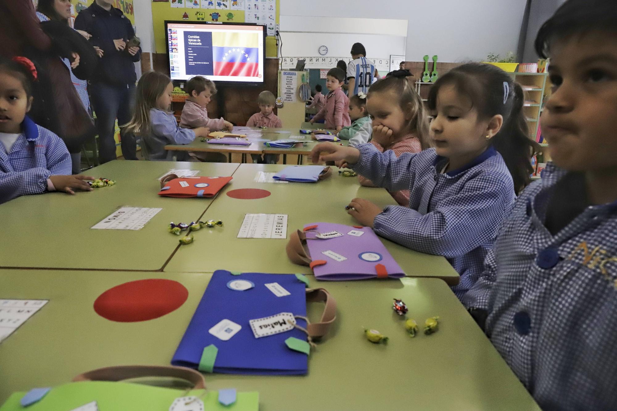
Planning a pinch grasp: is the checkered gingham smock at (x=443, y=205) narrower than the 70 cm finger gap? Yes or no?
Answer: Yes
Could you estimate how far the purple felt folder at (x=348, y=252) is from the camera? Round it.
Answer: Approximately 107 cm
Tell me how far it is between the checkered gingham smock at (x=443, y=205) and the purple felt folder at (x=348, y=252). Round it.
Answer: Approximately 32 cm
